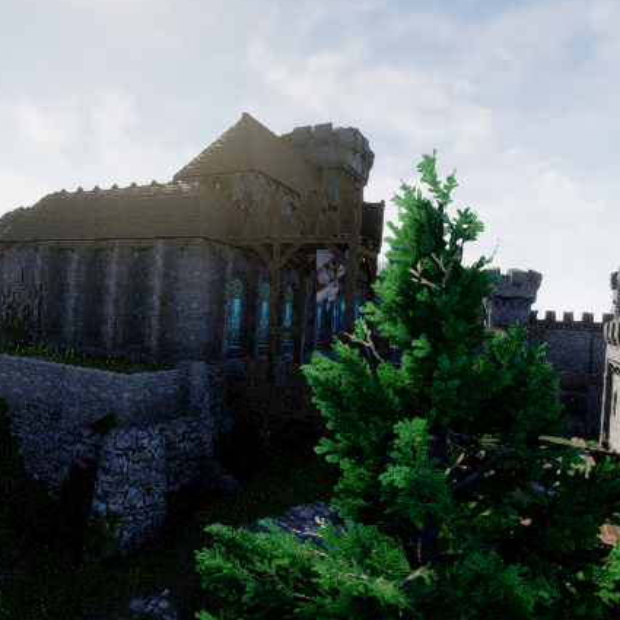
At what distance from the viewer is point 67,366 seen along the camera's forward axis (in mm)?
18660

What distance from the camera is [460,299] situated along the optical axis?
4.01 m

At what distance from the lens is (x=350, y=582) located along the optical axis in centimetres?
280

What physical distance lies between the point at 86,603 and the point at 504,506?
48.2 feet

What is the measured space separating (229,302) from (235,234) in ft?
12.0

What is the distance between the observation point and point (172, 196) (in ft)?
77.9

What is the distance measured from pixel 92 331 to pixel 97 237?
503cm

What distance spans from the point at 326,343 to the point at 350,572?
3260cm

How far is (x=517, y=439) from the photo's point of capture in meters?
3.84

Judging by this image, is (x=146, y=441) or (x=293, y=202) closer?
(x=146, y=441)

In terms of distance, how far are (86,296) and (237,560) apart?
23.4m

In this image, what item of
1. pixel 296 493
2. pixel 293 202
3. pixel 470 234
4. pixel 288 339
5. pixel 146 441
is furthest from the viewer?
pixel 293 202

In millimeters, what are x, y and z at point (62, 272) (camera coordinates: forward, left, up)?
(25724, 13999, 2147)

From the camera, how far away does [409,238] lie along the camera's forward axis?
4.38 m

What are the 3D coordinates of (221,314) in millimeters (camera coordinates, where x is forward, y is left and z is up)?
(23185, 4518, -206)

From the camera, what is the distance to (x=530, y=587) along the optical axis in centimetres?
296

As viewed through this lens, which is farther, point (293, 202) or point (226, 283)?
point (293, 202)

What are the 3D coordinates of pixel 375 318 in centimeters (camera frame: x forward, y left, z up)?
(456, -62, -8)

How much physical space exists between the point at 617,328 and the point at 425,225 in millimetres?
38738

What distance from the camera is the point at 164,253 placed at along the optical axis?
22.1 m

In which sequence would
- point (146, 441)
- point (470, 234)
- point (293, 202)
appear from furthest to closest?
point (293, 202) > point (146, 441) > point (470, 234)

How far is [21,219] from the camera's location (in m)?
28.0

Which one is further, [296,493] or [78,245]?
[78,245]
